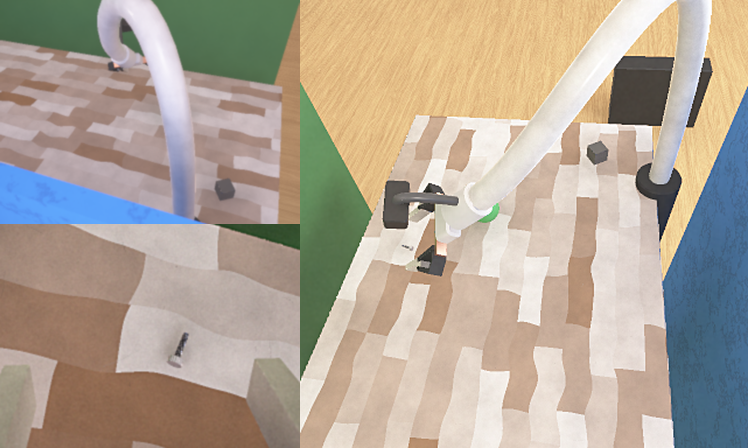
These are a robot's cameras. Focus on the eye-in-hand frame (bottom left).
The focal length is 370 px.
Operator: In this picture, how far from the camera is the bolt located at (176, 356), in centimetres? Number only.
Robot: 22.8
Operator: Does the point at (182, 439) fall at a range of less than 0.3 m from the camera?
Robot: yes
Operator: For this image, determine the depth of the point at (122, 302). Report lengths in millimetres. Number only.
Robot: 237
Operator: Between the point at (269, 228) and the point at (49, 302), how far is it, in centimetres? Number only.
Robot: 59.4
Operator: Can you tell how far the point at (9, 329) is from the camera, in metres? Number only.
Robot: 0.212
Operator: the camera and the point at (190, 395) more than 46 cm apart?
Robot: no
